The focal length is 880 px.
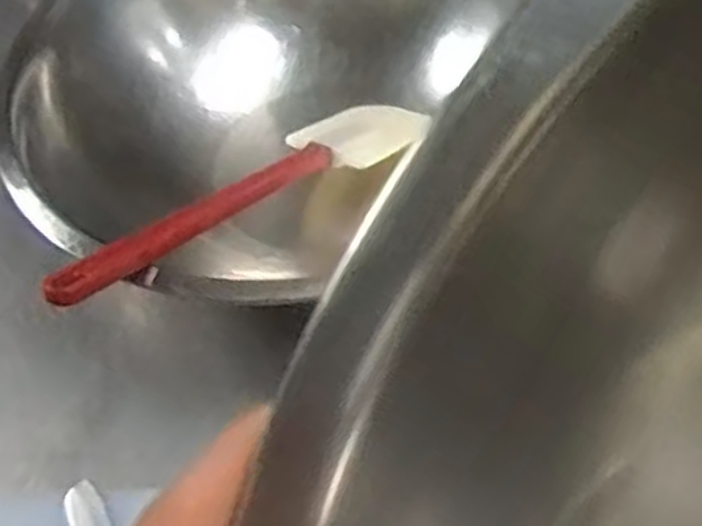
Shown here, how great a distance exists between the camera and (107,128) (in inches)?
26.90

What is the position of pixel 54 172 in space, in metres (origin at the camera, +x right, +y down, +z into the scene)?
(-0.214, -0.067, 0.664)

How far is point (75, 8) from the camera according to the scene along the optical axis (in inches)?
26.24

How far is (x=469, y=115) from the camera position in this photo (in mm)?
152

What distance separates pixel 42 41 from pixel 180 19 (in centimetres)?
9.9

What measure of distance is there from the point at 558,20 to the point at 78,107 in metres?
0.576

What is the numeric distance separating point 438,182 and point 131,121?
57.4 centimetres

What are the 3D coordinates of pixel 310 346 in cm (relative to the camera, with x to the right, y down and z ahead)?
(-0.6, 1.4, 15.6)

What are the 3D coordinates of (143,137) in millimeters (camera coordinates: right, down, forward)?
(-159, -98, 702)

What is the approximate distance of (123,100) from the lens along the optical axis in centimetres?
68.4

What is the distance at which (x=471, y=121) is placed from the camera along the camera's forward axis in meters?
0.152

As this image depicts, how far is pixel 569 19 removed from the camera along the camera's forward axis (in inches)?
5.91

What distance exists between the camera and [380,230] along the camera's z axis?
0.154m

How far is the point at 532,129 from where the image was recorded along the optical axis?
15.6 centimetres

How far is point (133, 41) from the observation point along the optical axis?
2.232 ft
